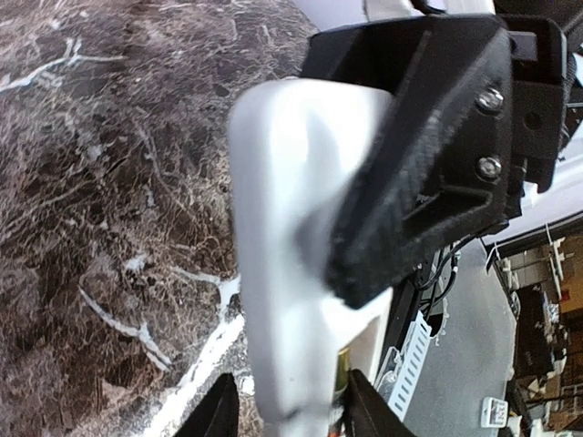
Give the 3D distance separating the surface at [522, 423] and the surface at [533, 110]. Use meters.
roughly 0.802 meters
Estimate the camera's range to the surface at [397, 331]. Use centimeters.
roughly 30.9 centimeters
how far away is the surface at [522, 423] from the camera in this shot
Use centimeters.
roughly 46.7 centimeters
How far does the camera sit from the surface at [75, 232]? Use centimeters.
roughly 15.8 centimeters
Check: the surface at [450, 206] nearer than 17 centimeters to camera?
yes
